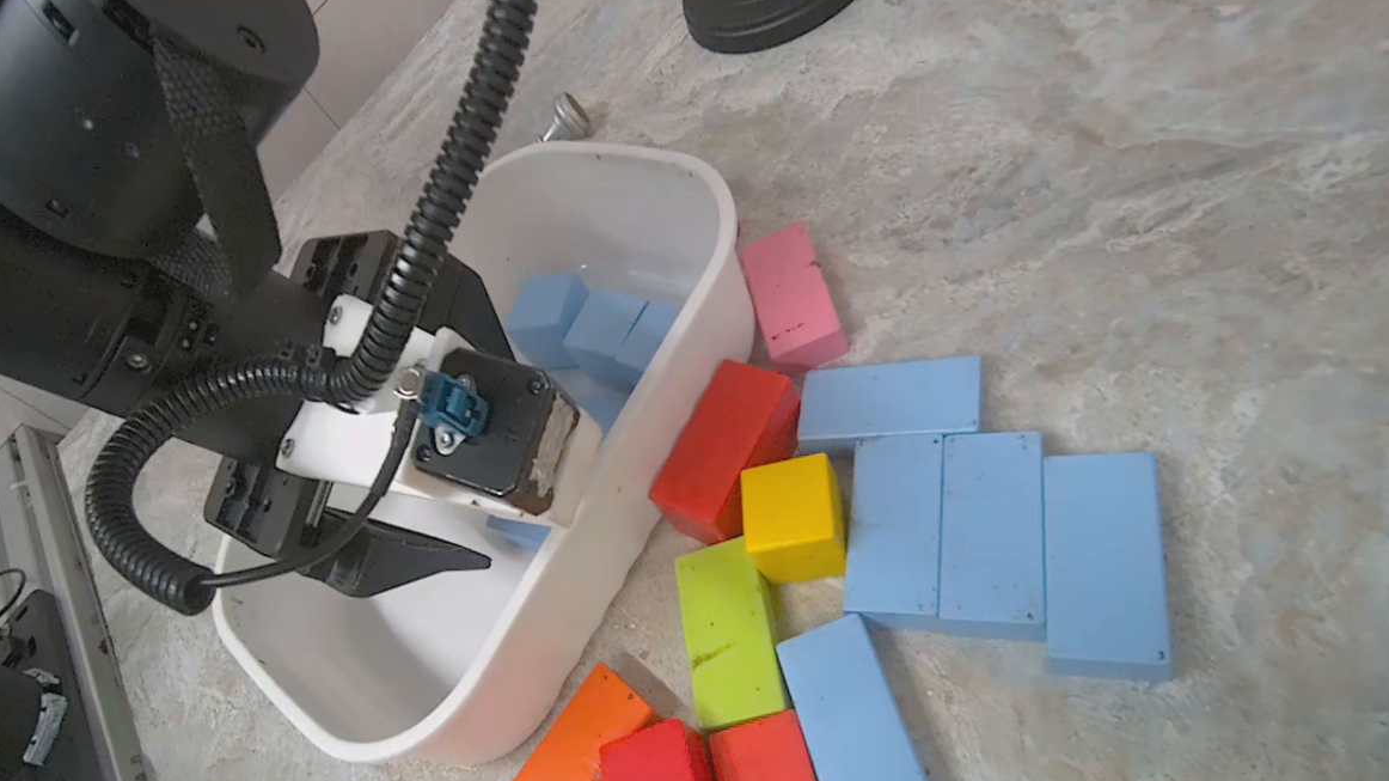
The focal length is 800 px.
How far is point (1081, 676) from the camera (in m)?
0.24
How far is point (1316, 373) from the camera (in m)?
0.24
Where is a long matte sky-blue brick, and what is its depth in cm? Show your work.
Location: (1101, 490)
Opposite edges: (1107, 455), (1110, 677)
Apparent size = √((1110 − 1107)² + (677 − 455)²) = 222 px
Actual size ≈ 6.3 cm
Depth = focal length × actual size / apparent size = 800 × 6.3 / 222 = 22.7 cm
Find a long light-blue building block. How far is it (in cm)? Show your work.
Location: (870, 401)
Opposite edges: (801, 413), (982, 397)
Apparent size = √((982 − 801)² + (413 − 397)²) = 182 px
Actual size ≈ 6.1 cm
Depth = focal length × actual size / apparent size = 800 × 6.1 / 182 = 26.8 cm
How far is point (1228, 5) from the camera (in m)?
0.31
